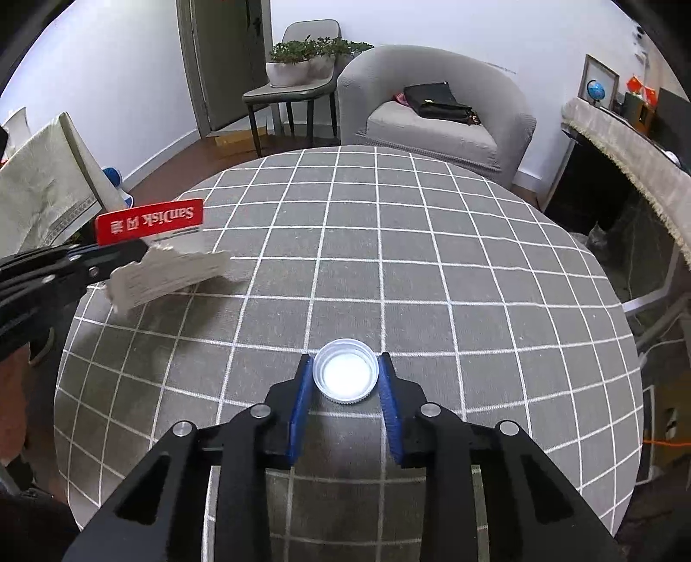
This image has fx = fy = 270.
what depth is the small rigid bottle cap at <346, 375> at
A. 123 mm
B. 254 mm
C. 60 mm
A
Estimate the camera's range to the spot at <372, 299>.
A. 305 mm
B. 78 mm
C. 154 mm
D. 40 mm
C
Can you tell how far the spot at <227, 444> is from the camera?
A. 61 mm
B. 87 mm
A
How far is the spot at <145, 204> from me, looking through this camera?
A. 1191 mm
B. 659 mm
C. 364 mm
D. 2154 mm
A
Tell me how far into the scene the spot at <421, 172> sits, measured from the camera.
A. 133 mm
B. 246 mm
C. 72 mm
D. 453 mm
B
